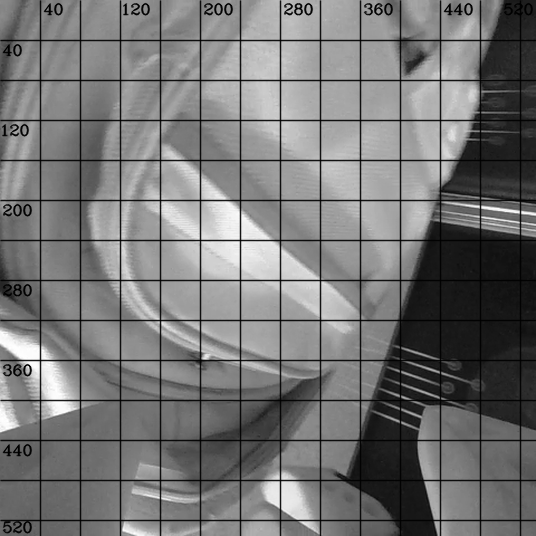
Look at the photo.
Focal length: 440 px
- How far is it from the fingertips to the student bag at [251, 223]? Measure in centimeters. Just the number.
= 8.1
